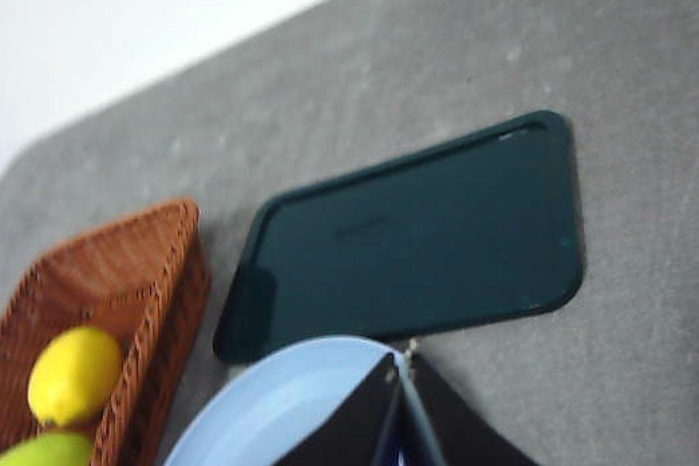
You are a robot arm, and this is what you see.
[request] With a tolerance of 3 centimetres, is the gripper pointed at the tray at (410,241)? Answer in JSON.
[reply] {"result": false}
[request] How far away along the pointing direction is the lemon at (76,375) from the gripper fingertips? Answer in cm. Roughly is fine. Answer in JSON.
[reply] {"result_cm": 25}
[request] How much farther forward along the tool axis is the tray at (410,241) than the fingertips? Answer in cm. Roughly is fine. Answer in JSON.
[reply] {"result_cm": 28}
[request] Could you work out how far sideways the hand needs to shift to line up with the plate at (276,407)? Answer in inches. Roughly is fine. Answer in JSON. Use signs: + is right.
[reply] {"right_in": -3}
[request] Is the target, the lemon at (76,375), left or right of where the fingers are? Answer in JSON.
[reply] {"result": "left"}
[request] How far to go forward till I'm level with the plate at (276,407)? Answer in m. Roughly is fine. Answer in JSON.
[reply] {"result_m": 0.21}
